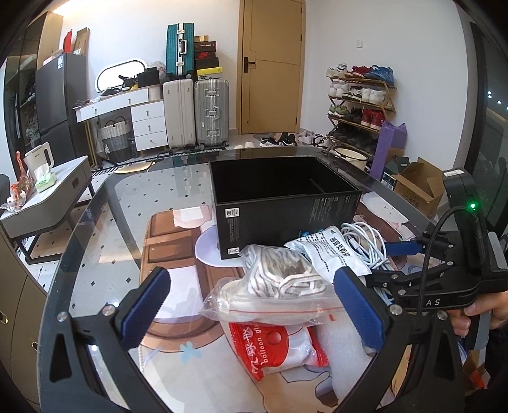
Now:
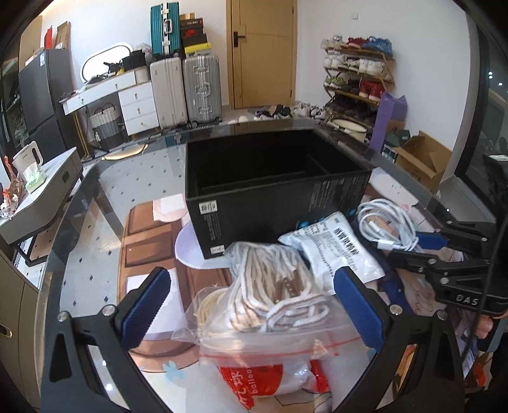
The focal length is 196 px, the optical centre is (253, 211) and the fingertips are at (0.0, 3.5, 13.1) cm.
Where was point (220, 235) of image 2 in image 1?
[238, 238]
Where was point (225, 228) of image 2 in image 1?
[242, 232]
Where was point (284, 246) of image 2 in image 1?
[289, 249]
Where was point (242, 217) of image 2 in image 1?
[257, 223]
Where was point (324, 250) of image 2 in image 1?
[322, 252]
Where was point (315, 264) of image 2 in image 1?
[314, 262]
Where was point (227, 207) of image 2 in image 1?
[246, 214]
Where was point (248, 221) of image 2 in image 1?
[261, 227]
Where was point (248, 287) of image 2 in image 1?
[264, 268]
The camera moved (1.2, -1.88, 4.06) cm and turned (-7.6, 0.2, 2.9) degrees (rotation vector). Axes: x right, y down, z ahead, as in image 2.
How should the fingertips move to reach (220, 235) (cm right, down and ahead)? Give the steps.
Match in image 1: (238, 238)
Lens distortion: small
Corrected for the turn = (238, 238) rotated by (7.6, -0.2, -2.9) degrees = (238, 213)
Disparity in y = 213 - 235 = -22 px
Pixels from centre = 213 - 211 = 2 px
Depth = (focal length * move down - pixels from centre * move ahead) / disparity = (196 * (-1.88) - 2 * 4.06) / (-22) = (-368.48 - 8.12) / (-22) = -376.6 / (-22) = 17.1 cm
Right of the camera = (x - centre x) * depth / focal length = (220 - 253) * 17.1 / 196 = -2.9 cm
Down from the camera = (y - centre y) * depth / focal length = (235 - 211) * 17.1 / 196 = 2.1 cm
Offset = (right, down, depth) - fingertips = (-2.9, 2.1, 17.1) - (0.0, 3.5, 13.1) = (-2.9, -1.4, 4.0) cm
Would the fingertips close on that exact spot? no
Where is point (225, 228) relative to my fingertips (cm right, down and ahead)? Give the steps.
Match in image 1: (242, 232)
Lens distortion: small
Corrected for the turn = (242, 232) rotated by (7.6, -0.2, -2.9) degrees = (242, 206)
Disparity in y = 206 - 228 = -22 px
Pixels from centre = 206 - 211 = -5 px
Depth = (focal length * move down - pixels from centre * move ahead) / disparity = (196 * (-1.88) - (-5) * 4.06) / (-22) = (-368.48 - (-20.3)) / (-22) = -348.18 / (-22) = 15.8 cm
Right of the camera = (x - centre x) * depth / focal length = (225 - 253) * 15.8 / 196 = -2.3 cm
Down from the camera = (y - centre y) * depth / focal length = (228 - 211) * 15.8 / 196 = 1.4 cm
Offset = (right, down, depth) - fingertips = (-2.3, 1.4, 15.8) - (0.0, 3.5, 13.1) = (-2.3, -2.1, 2.7) cm
Would the fingertips close on that exact spot? no
